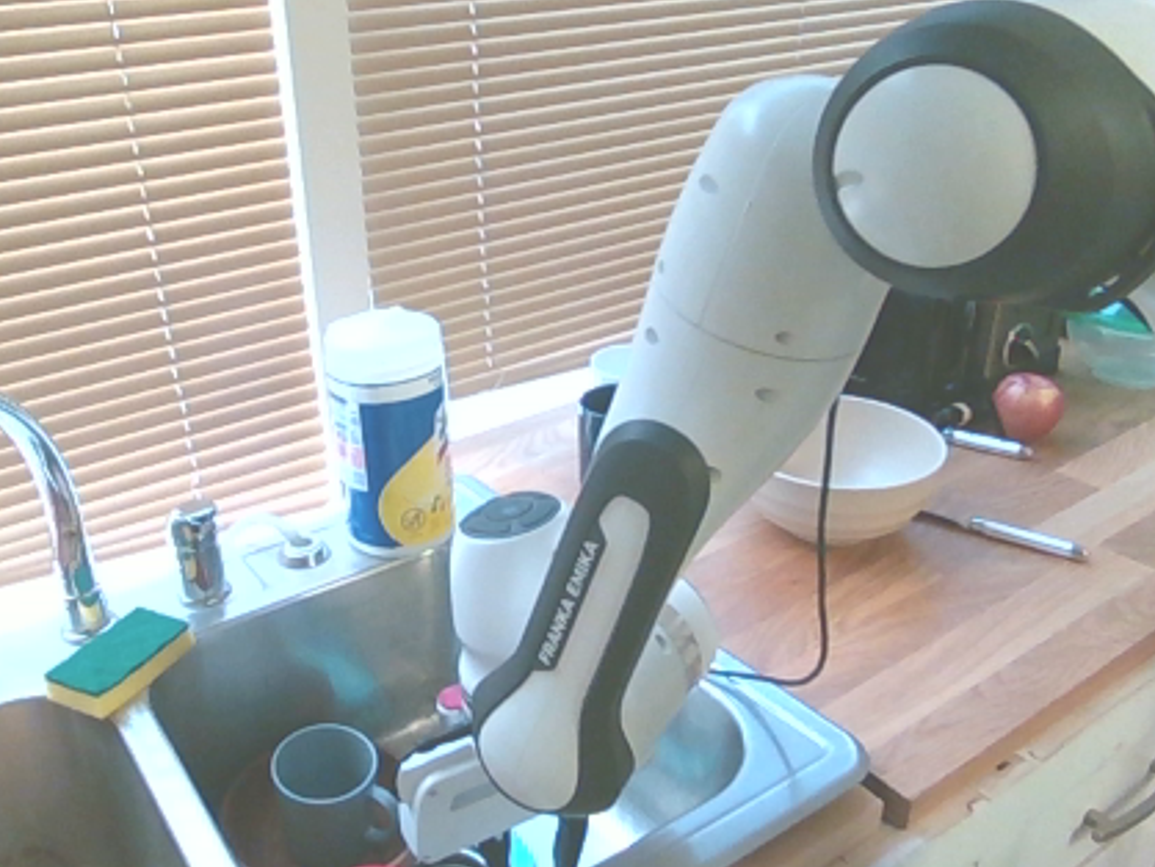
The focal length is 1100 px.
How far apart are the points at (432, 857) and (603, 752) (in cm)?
24.4
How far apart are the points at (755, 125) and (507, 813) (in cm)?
52.2
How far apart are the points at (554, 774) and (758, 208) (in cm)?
32.0
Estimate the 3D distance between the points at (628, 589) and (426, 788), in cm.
27.9
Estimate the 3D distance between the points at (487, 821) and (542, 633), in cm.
26.2
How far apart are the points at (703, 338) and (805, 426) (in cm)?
7.6
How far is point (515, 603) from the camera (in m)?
0.700
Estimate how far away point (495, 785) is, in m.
0.777
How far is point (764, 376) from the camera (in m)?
0.523
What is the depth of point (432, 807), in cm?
75.5
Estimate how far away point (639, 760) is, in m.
0.615
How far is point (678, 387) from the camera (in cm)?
53.7
